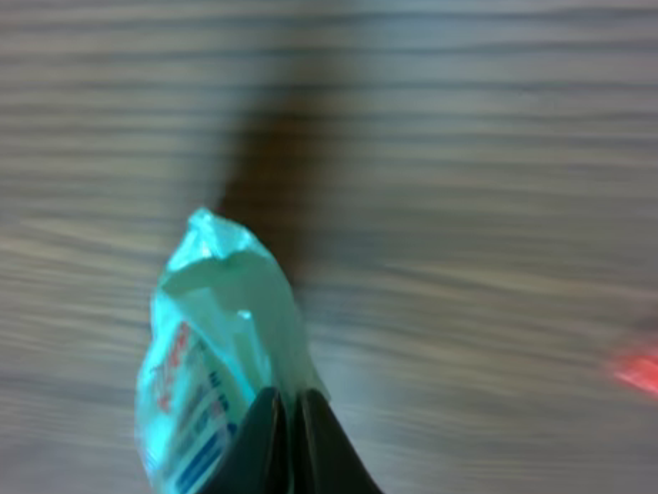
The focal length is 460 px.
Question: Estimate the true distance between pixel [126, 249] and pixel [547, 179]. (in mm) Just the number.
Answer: 151

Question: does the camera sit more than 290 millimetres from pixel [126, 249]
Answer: nope

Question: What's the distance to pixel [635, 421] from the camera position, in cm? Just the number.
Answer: 21

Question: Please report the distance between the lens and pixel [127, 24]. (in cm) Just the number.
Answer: 14

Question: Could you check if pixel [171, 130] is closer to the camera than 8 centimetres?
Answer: nope

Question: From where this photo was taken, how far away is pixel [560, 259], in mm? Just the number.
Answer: 177

